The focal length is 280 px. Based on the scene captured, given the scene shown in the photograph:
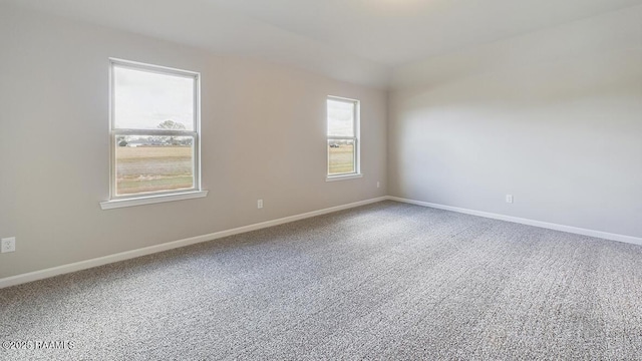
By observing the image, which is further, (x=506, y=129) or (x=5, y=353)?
(x=506, y=129)

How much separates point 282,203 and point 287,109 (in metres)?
1.41

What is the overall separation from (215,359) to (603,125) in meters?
4.88

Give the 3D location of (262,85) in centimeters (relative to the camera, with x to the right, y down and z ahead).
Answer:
(-81, -131, 394)

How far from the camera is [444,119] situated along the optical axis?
516 cm

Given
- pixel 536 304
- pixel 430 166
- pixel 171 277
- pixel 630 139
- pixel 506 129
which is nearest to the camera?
pixel 536 304

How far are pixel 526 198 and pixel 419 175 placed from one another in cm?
180

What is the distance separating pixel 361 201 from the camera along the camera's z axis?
5660mm

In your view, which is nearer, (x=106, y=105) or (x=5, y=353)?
(x=5, y=353)

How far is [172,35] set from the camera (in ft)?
9.99

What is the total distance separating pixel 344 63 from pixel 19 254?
14.4 ft

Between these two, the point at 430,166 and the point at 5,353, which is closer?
the point at 5,353

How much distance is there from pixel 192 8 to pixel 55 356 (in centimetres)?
297

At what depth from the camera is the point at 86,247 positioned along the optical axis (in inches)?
108

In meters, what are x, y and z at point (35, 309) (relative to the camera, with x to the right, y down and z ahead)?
(-2.02, 0.91, 2.01)

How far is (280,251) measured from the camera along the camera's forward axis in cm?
319

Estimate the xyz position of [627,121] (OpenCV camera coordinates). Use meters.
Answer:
(3.68, -0.71, 3.42)

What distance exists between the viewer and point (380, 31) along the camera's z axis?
140 inches

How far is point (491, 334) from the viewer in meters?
1.75

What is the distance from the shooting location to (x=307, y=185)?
4664 millimetres

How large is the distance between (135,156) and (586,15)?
511 cm

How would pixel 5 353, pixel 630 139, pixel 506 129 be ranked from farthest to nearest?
pixel 506 129, pixel 630 139, pixel 5 353

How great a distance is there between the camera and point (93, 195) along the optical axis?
9.05 ft
